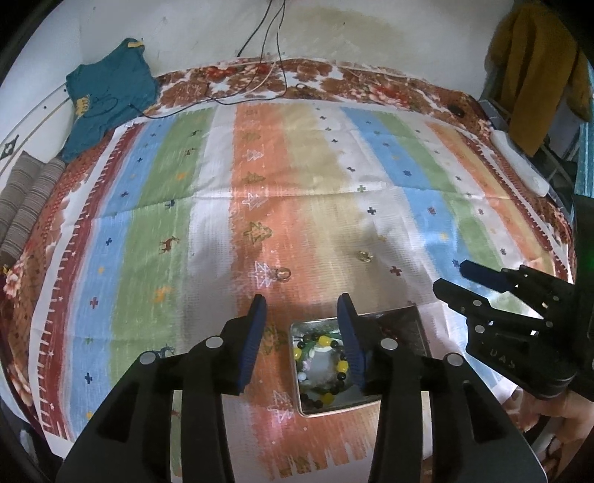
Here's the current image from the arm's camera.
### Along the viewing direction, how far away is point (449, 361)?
I'd estimate 2.5in.

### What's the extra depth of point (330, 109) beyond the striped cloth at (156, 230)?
Approximately 11.1in.

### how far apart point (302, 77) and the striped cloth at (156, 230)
About 29.7in, straight-line.

